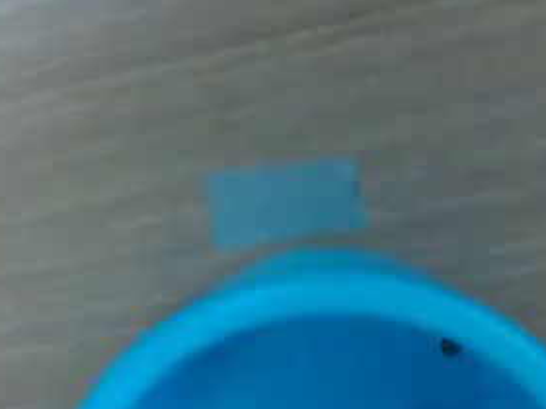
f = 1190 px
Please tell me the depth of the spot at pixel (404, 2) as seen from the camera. About 25.5 cm.
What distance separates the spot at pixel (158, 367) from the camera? That's 19.2 cm.
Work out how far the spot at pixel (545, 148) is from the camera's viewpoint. Depth: 25.8 cm.
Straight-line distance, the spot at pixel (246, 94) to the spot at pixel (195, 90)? ~1.1 cm
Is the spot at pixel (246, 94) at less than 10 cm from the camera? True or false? False.
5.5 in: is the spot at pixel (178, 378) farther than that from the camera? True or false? True.
